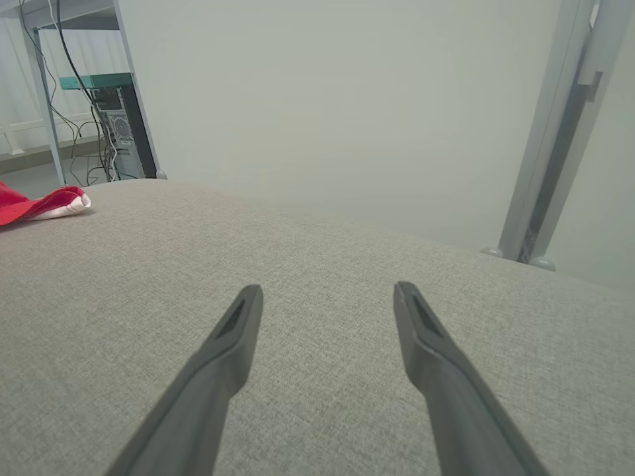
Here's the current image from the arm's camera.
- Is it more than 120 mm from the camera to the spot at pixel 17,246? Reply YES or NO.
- YES
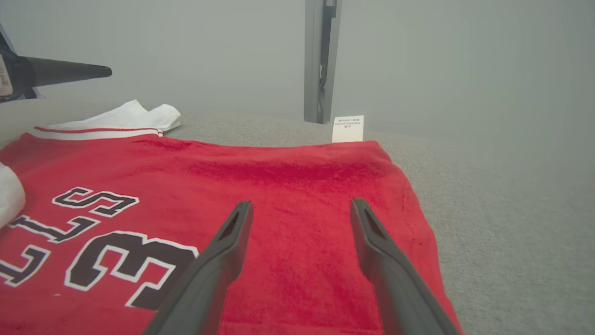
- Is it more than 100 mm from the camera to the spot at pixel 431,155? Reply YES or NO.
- YES
